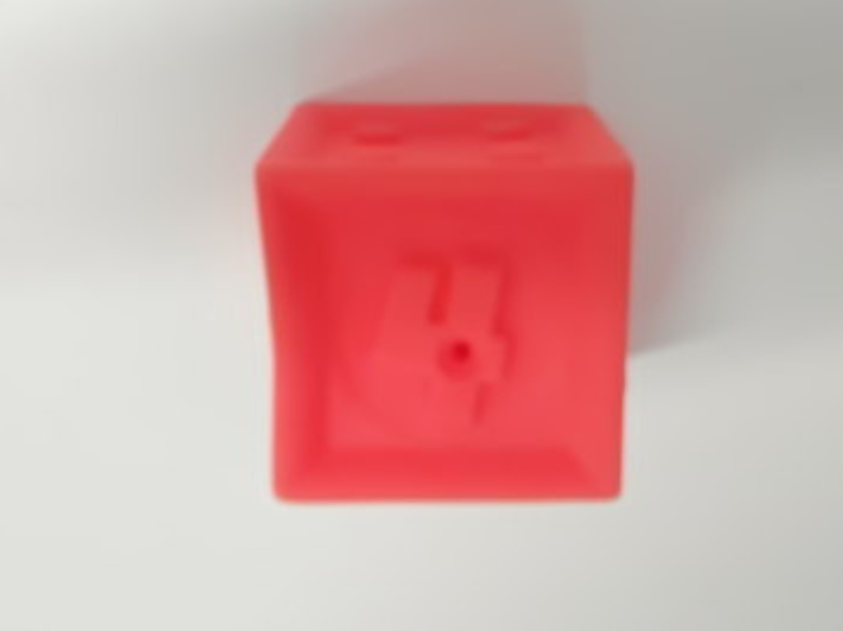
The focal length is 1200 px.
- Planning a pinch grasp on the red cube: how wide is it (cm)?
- 5 centimeters
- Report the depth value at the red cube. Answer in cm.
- 18 centimeters
